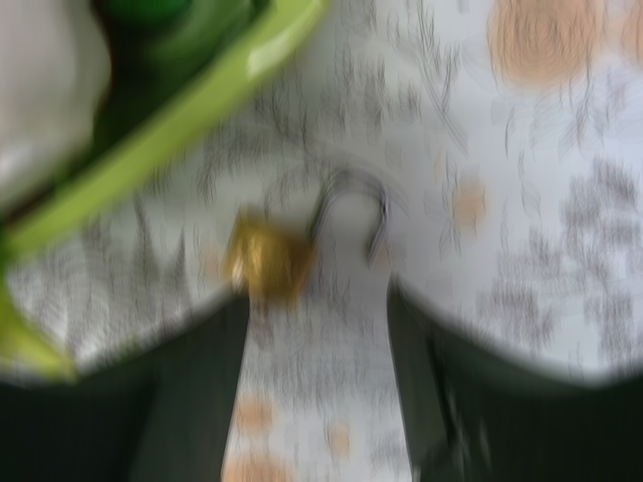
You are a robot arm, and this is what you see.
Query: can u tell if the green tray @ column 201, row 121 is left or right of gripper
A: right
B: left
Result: B
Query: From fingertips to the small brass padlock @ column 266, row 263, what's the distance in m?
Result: 0.030 metres
